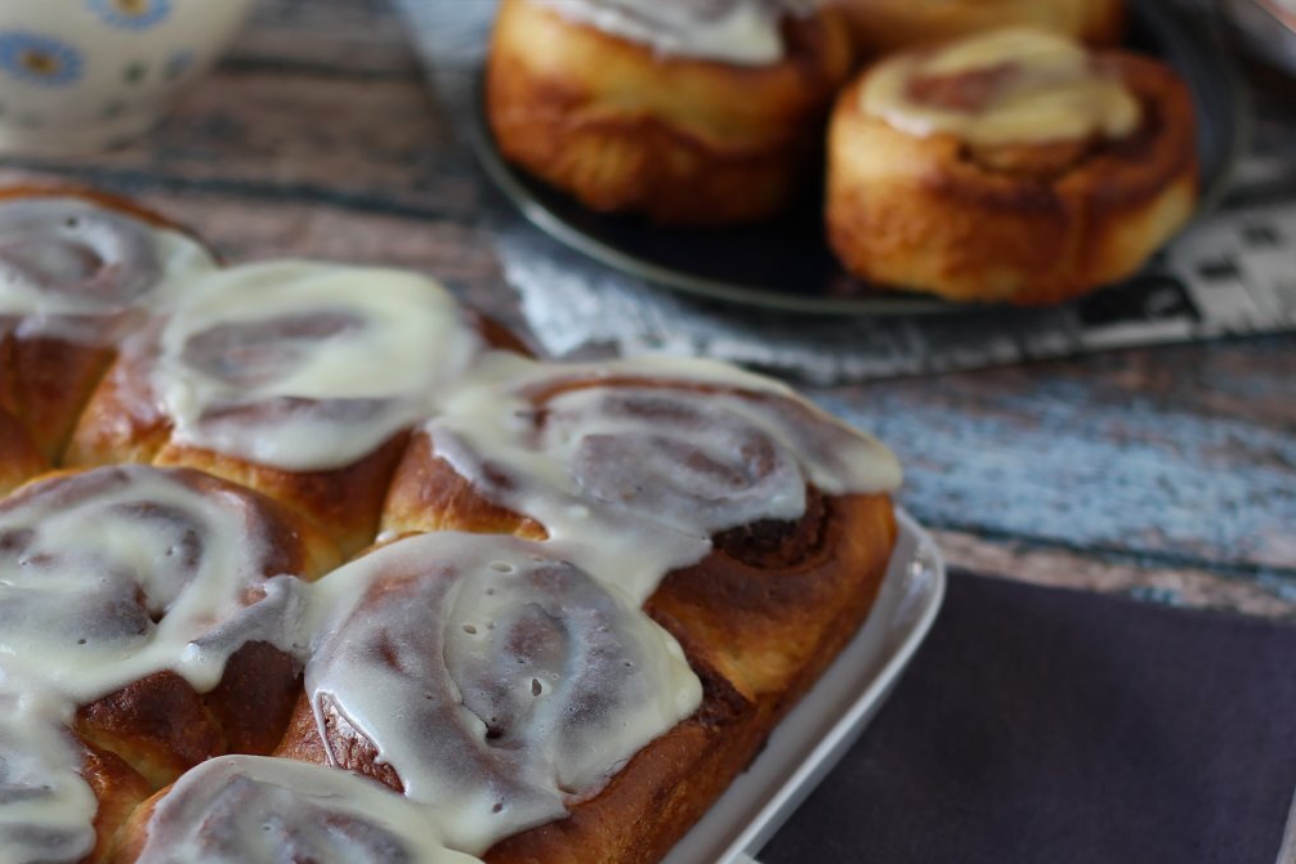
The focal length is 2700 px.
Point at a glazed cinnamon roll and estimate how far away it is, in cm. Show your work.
Pixel: (671, 501)
Endpoints: (430, 422), (880, 571)
Apparent size = sqrt((880 - 430)**2 + (571 - 422)**2) = 474 px
Actual size ~ 8.0 cm
Depth = focal length * actual size / apparent size = 2700 * 8.0 / 474 = 45.6 cm
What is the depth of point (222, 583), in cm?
42.9
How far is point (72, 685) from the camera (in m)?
0.41
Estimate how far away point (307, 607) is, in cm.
42.5
